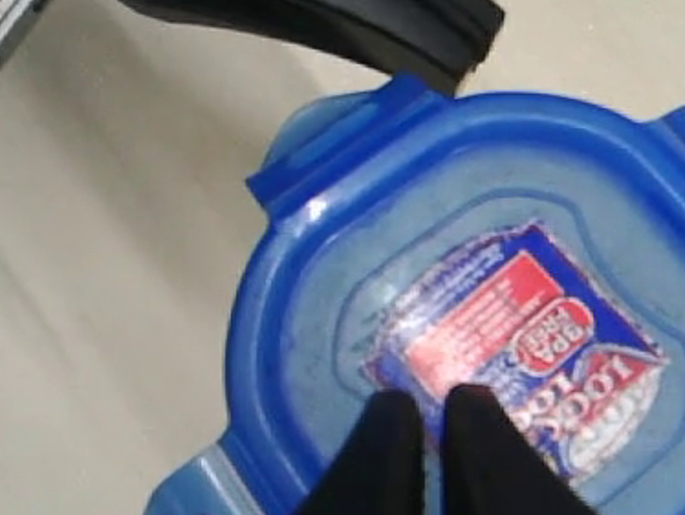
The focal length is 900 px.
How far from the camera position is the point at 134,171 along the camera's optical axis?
33.2cm

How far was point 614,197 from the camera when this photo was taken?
0.137 m

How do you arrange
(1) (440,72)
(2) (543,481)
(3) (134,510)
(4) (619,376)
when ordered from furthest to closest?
(3) (134,510), (1) (440,72), (4) (619,376), (2) (543,481)

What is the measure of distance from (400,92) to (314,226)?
0.093 ft

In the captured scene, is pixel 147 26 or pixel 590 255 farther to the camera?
pixel 147 26

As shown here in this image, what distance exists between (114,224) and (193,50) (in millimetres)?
72

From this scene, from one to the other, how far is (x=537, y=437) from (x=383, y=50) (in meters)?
0.070

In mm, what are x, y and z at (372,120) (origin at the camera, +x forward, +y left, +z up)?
(147, -5, 22)

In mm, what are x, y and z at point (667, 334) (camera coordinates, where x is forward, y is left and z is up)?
(131, -48, -11)

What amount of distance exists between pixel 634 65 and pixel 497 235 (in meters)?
0.217

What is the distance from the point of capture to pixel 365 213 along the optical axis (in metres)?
0.140

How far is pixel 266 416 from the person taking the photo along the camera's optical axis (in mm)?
133

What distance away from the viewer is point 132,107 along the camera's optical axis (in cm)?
33.8

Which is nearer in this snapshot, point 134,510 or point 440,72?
point 440,72

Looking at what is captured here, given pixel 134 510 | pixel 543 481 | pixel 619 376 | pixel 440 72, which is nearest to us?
pixel 543 481

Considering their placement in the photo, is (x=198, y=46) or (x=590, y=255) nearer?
(x=590, y=255)

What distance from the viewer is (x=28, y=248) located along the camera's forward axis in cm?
32.9

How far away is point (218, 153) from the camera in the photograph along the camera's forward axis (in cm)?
33.1

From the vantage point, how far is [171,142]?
333 millimetres

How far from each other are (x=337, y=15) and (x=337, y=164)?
2.6 cm

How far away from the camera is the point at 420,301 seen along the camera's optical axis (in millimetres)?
135

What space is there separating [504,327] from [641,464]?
0.090ft

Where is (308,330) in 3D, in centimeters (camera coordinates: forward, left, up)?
(13.6, 0.5, -1.1)
